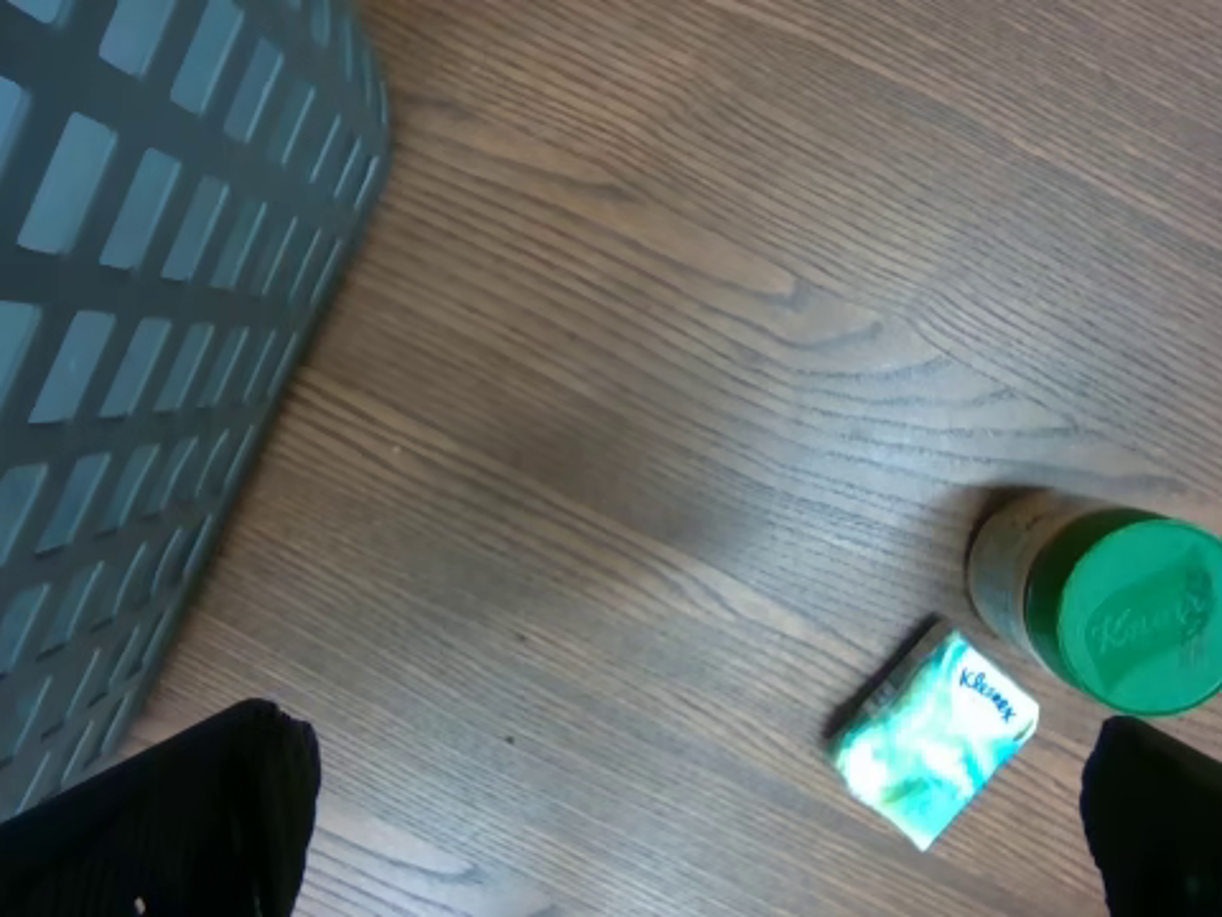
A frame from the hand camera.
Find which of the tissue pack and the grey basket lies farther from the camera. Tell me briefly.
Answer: The tissue pack is farther.
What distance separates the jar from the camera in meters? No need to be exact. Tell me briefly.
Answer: It's about 0.26 metres away.
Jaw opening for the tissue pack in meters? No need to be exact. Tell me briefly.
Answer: 0.07 metres
